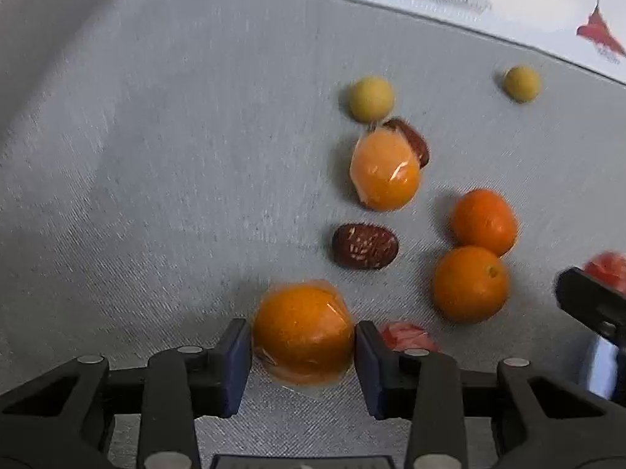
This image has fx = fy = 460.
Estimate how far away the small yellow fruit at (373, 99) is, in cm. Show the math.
True size ≈ 2.7 cm
Endpoints: (349, 99), (394, 99)
Apparent size = 394 − 349 = 45 px
Distance from the camera = focal length × true size ÷ apparent size = 460 × 2.7 ÷ 45 = 27.6 cm
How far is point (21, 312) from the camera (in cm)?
17.8
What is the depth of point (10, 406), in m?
0.07
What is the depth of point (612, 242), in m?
0.27
